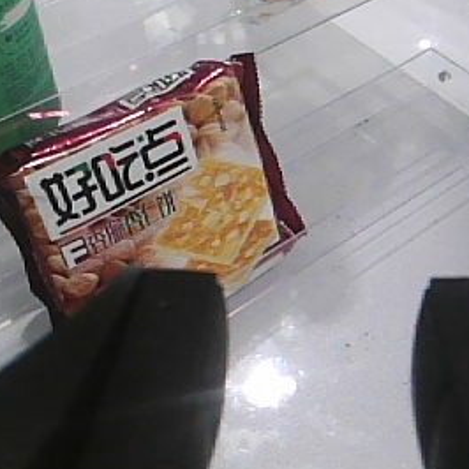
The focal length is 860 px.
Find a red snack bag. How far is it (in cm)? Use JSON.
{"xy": [163, 178], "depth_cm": 41.8}
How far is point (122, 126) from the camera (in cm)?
40.1
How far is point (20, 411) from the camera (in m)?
0.080
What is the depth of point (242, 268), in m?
0.469
